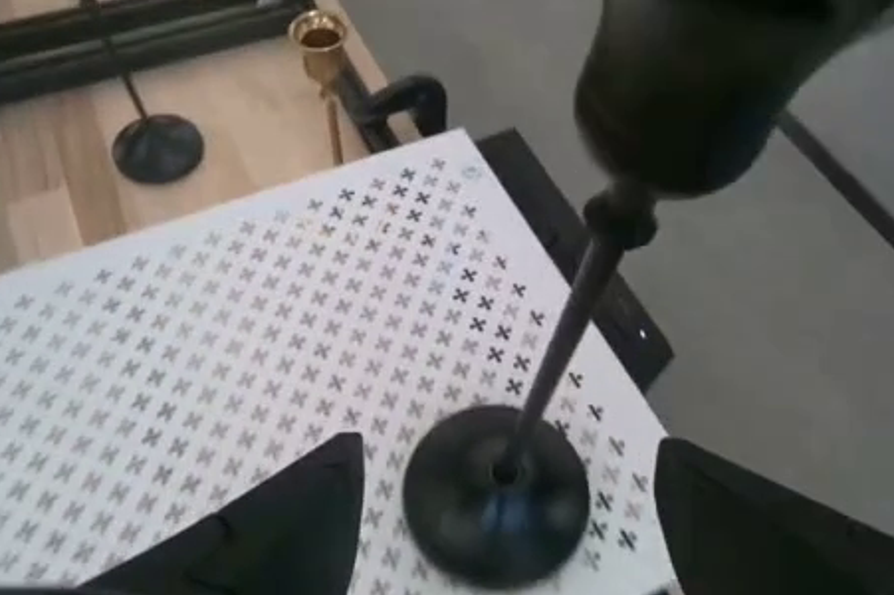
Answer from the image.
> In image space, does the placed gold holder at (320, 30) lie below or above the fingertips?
The placed gold holder at (320, 30) appears above the fingertips in the photo.
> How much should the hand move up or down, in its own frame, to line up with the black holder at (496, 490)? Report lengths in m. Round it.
In the end effector's frame, the vertical correction needed to align with the black holder at (496, 490) is 0.06 metres down.
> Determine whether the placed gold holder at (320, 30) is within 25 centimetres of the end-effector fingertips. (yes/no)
no
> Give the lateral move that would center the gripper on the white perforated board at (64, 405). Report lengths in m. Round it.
Probably 0.16 metres to the left.
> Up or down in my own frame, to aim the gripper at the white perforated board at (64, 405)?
Shift down.
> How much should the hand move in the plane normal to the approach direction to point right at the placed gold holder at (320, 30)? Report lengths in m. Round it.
The gripper should go 0.08 metres to the left and 0.10 metres up.
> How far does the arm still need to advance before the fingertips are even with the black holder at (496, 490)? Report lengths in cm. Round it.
Around 9 centimetres forward.
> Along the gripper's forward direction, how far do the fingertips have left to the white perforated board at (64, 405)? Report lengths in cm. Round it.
Roughly 13 centimetres.
